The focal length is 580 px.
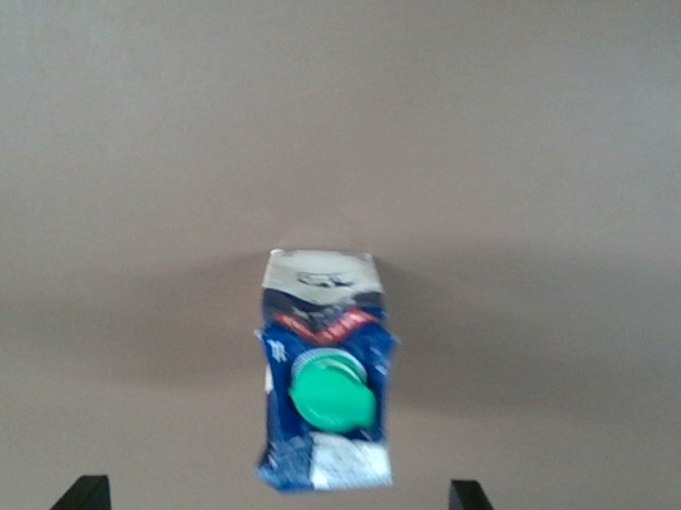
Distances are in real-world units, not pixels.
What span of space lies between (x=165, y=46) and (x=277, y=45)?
0.077m

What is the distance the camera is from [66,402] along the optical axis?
1.478 feet

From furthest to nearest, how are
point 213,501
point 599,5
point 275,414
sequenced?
1. point 213,501
2. point 599,5
3. point 275,414

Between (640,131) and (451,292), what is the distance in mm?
175

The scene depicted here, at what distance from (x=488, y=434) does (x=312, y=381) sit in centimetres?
27.1

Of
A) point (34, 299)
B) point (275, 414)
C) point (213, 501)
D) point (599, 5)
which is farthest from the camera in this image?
point (213, 501)

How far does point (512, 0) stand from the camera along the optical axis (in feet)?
1.309

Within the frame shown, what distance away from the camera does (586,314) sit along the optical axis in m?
0.446

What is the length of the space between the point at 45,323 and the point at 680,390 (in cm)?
50.5

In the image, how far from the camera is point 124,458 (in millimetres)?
462

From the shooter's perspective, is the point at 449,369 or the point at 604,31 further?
the point at 449,369

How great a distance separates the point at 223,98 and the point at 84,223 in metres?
0.139

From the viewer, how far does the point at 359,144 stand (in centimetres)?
41.6

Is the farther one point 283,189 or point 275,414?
point 283,189

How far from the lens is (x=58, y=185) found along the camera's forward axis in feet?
1.363

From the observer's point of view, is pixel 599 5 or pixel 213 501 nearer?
pixel 599 5

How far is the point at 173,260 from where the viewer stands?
1.408 ft

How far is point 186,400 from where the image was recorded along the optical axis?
453 millimetres

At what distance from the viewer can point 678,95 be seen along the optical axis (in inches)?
16.33

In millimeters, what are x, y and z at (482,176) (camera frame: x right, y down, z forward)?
(102, -57, 422)

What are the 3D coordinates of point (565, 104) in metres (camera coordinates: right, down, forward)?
(0.158, -0.105, 0.414)

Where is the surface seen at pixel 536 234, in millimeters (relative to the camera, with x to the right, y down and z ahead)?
(145, -15, 432)

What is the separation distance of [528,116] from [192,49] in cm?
23.9
